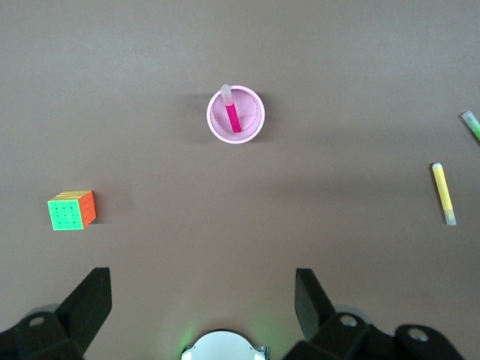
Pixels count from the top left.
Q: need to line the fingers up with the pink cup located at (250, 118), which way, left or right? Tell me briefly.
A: Confirmed: right.
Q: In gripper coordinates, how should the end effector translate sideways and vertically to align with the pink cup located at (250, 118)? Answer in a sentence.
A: Go 2.4 inches to the right and 4.6 inches up.
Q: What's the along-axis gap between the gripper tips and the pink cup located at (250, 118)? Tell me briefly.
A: About 16.6 inches along the axis.
